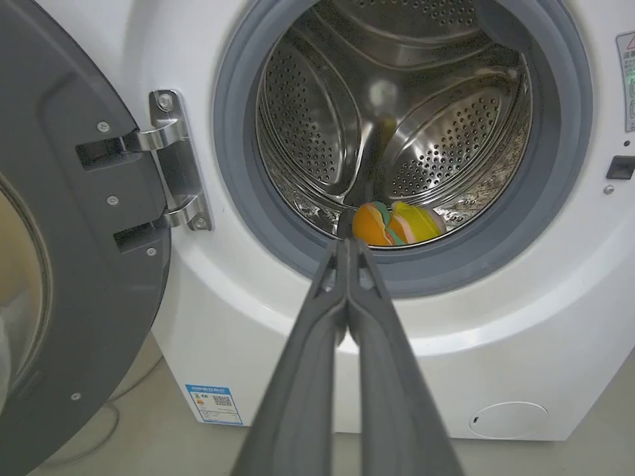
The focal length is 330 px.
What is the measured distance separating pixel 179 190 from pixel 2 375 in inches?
7.69

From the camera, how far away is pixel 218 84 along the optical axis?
0.284 m

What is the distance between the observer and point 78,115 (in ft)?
0.791

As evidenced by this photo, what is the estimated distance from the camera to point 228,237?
0.375 meters

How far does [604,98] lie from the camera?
0.767ft

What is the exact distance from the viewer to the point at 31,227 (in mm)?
254

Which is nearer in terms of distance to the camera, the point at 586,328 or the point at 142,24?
the point at 142,24

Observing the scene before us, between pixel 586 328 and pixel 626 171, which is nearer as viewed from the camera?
pixel 626 171

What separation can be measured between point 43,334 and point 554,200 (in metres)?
0.467

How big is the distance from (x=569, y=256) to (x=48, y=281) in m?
0.483

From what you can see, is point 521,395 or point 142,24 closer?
point 142,24

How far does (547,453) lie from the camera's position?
48.8cm

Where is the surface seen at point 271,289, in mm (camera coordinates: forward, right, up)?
(409, -56, -64)

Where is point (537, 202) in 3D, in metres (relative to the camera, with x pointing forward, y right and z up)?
(0.291, 0.214, 0.034)

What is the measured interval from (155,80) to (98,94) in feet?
0.197

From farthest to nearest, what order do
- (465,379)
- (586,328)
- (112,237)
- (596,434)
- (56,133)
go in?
(596,434) → (465,379) → (586,328) → (112,237) → (56,133)

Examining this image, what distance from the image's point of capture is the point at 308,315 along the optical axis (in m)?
0.079

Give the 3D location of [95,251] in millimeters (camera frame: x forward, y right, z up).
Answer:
(285, -183, -11)

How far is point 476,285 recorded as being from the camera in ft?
1.172

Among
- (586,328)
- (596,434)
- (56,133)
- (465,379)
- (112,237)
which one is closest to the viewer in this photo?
(56,133)

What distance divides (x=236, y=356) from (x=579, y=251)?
1.435 feet

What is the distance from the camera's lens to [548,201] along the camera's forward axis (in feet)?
0.940

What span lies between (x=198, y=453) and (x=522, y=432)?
529 millimetres
